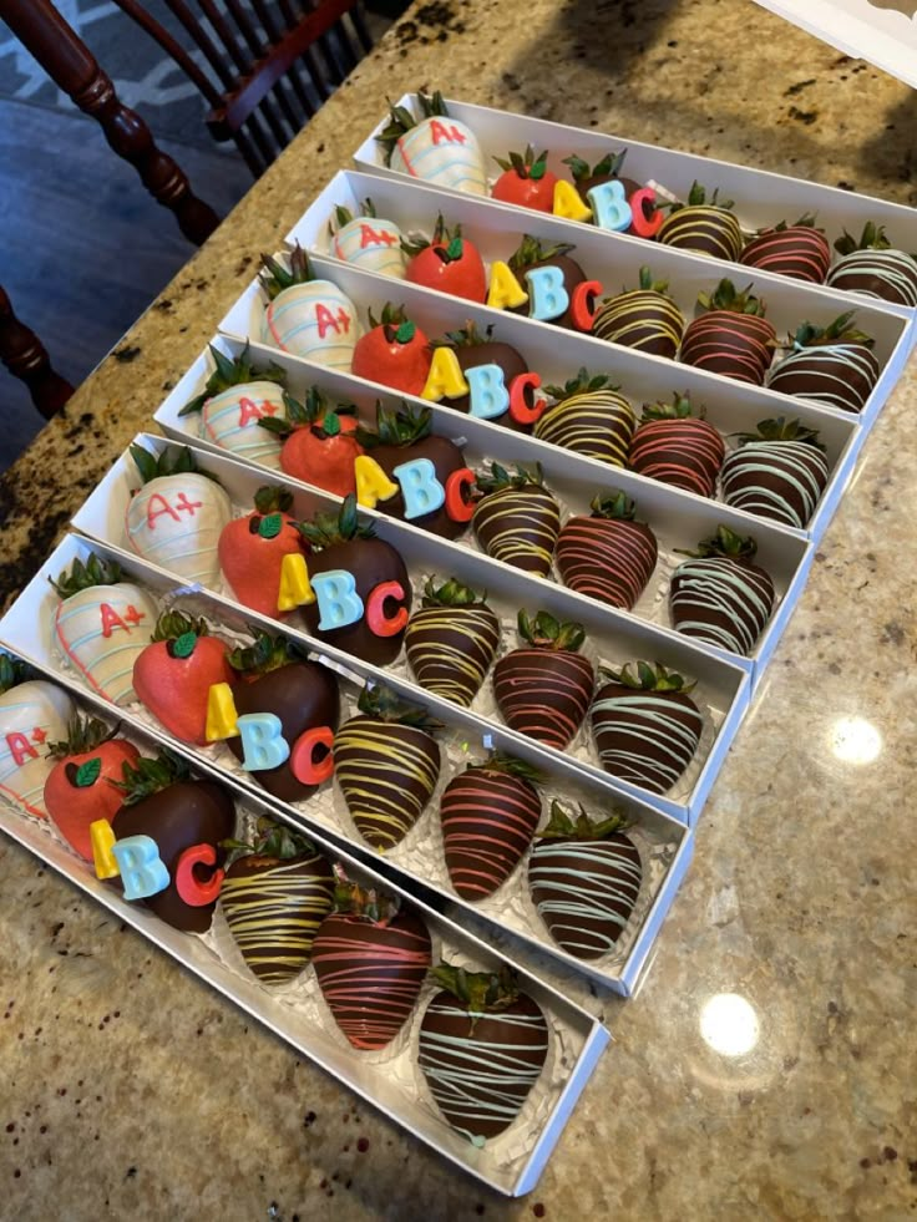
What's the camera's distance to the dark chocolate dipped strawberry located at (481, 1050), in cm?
41.6 cm.
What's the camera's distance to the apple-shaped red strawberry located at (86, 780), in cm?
47.3 cm.
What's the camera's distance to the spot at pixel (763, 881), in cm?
43.9 cm.
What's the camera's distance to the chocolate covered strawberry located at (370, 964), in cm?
43.3 cm.
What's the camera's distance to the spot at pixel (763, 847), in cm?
44.4 cm.
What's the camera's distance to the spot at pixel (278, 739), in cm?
46.6 cm.
